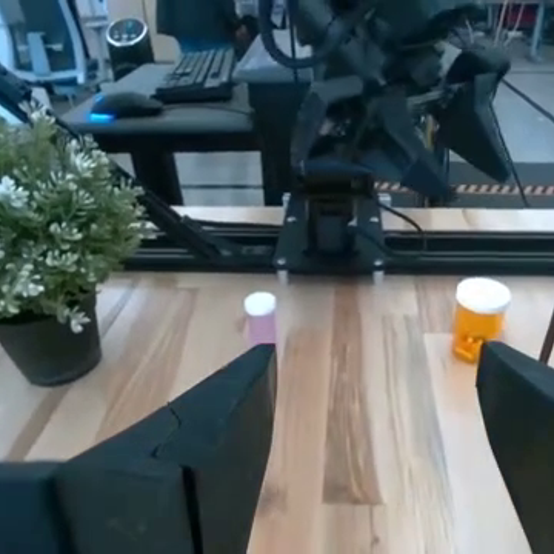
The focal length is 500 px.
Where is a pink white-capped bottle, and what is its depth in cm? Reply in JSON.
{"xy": [259, 302], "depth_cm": 42.6}
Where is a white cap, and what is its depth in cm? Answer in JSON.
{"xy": [482, 293], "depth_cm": 42.8}
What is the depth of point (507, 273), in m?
0.571
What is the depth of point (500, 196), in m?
2.726
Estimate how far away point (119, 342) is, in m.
0.476
